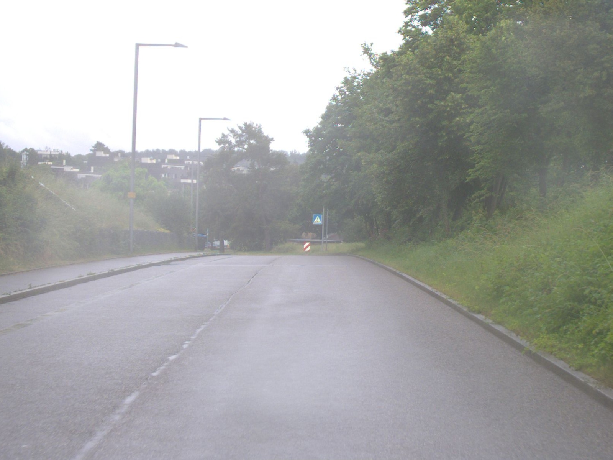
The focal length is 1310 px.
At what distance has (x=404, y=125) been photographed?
4720 centimetres

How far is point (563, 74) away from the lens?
33153mm

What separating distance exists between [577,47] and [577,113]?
3472 mm

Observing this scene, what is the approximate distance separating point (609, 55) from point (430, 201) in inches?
720

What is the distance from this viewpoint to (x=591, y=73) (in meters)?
30.9

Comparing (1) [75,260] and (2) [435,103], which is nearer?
(1) [75,260]

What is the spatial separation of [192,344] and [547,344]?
409 cm

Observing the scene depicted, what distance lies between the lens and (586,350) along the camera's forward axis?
42.8 feet

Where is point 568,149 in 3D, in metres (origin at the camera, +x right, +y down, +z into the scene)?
(8.18, -2.50, 40.88)

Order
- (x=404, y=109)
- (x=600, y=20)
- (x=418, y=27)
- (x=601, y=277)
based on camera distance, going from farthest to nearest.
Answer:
(x=418, y=27) > (x=404, y=109) > (x=600, y=20) > (x=601, y=277)

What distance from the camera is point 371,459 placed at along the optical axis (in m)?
8.05

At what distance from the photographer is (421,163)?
48304 mm

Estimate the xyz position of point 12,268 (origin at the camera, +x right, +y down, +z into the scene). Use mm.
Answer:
(-6617, 853, 29612)

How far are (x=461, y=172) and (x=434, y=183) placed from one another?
6.68m

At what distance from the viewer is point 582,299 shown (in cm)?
1429

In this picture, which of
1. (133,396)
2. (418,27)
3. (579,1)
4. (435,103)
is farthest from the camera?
(418,27)

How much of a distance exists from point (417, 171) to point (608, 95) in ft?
56.2

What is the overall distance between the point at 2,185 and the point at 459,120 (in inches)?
750

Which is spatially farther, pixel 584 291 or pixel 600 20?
pixel 600 20

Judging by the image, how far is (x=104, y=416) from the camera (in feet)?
31.6

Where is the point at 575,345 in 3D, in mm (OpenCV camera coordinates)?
(2755, 1169, 13404)

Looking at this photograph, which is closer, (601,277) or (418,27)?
(601,277)

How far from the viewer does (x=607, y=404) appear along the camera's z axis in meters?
10.5
